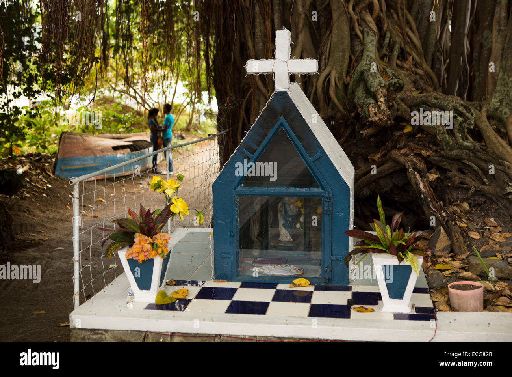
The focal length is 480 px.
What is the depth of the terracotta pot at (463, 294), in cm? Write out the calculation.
Edge pixels: (449, 296), (483, 296)
Real size ≈ 25.3 cm
Apparent size = 483 - 449 = 34 px
Depth = focal length · real size / apparent size = 480 · 25.3 / 34 = 357.2 cm
